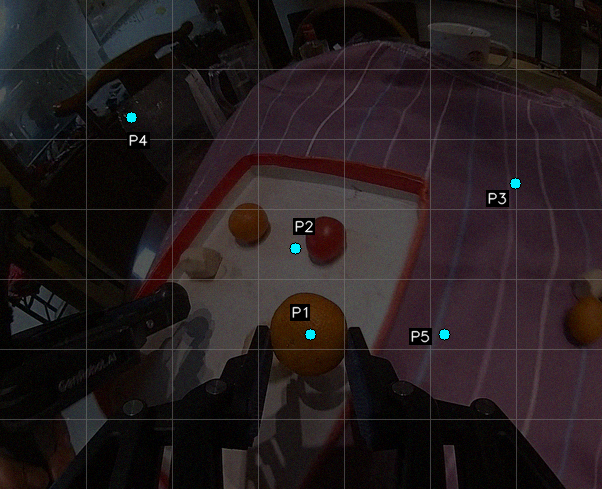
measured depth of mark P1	102 mm
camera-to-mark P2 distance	239 mm
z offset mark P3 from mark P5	51 mm
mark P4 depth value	500 mm
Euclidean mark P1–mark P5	111 mm
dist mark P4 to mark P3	697 mm
